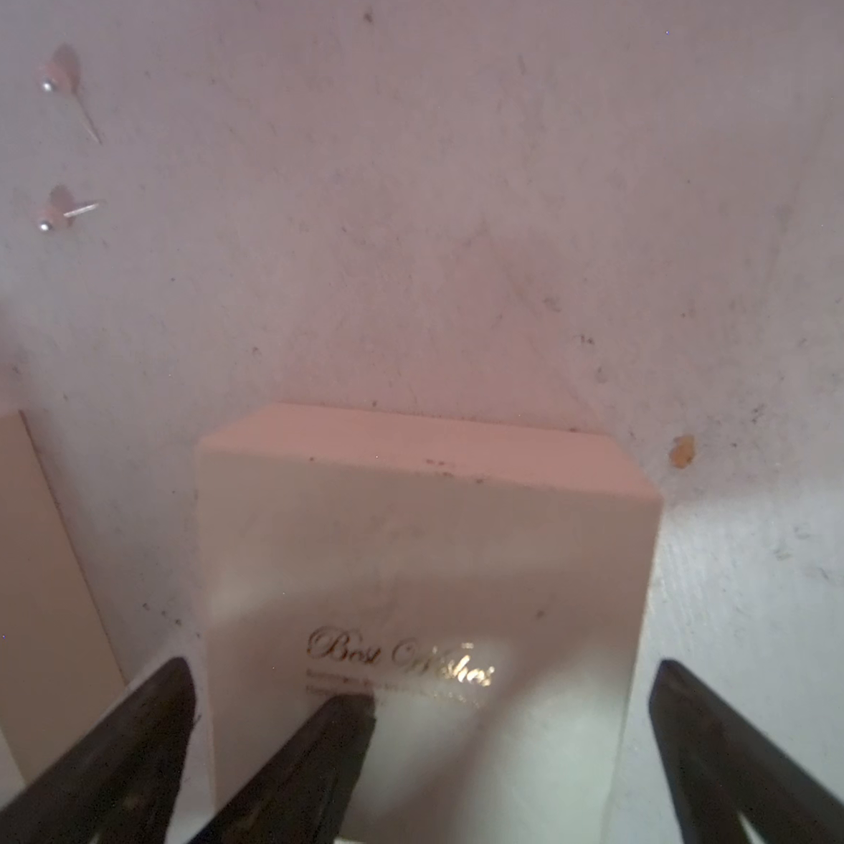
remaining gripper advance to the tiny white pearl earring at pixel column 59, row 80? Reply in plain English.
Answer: The approach-axis offset between the TCP and the tiny white pearl earring at pixel column 59, row 80 is 7.8 cm.
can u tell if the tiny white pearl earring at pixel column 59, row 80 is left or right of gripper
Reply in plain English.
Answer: In the photo, the tiny white pearl earring at pixel column 59, row 80 is found to the left of the gripper.
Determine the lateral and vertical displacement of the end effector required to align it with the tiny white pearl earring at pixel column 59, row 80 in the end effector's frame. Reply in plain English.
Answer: The sideways and vertical offset from the gripper's axis to the tiny white pearl earring at pixel column 59, row 80 is 9.1 cm to the left and 10.3 cm up.
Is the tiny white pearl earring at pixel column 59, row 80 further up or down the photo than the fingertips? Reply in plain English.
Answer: The tiny white pearl earring at pixel column 59, row 80 is further up in the photo.
